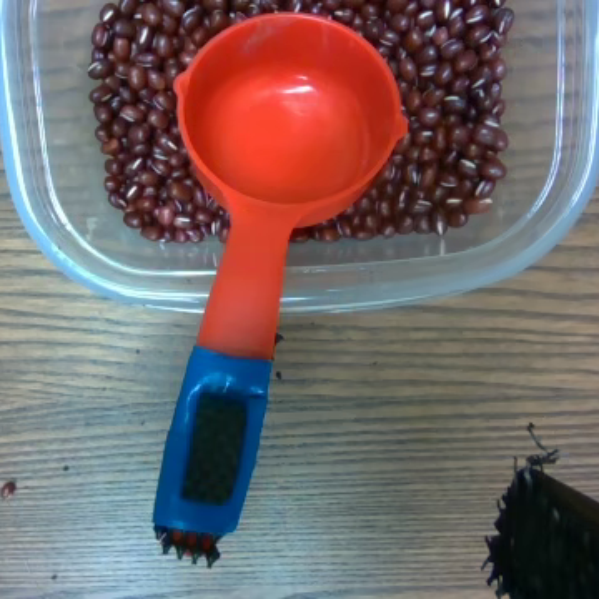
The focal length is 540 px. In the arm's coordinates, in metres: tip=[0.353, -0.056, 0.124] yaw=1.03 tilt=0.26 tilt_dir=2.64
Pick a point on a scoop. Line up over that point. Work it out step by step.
Scoop: pixel (292, 122)
Where the gripper would land: (247, 407)
Offset right in the image ~ 0.013 m
Offset up in the image ~ 0.075 m
Image right, in the arm's axes = (cos(yaw), sin(yaw)) = (cos(1.03), sin(1.03)) = (0.515, 0.857)
Image up, in the arm's axes = (-sin(yaw), cos(yaw)) = (-0.857, 0.515)
Move = offset right * image right + offset up * image up = 0.013 * (0.515, 0.857) + 0.075 * (-0.857, 0.515) = (-0.058, 0.050) m
New position = tip + move = (0.353, -0.056) + (-0.058, 0.050) = (0.295, -0.006) m
Length of the move = sqrt((-0.058)**2 + 0.050**2) = 0.077 m
Lined up already (within 0.02 m)? 0.077 >= 0.02, so no
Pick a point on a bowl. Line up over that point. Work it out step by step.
Bowl: pixel (346, 275)
Where the gripper would land: (247, 407)
Offset right in the image ~ 0.028 m
Offset up in the image ~ 0.031 m
Image right, in the arm's axes = (cos(yaw), sin(yaw)) = (cos(1.03), sin(1.03)) = (0.515, 0.857)
Image up, in the arm's axes = (-sin(yaw), cos(yaw)) = (-0.857, 0.515)
Move = offset right * image right + offset up * image up = 0.028 * (0.515, 0.857) + 0.031 * (-0.857, 0.515) = (-0.012, 0.040) m
New position = tip + move = (0.353, -0.056) + (-0.012, 0.040) = (0.341, -0.016) m
Length of the move = sqrt((-0.012)**2 + 0.040**2) = 0.042 m
Lined up already (within 0.02 m)? 0.042 >= 0.02, so no
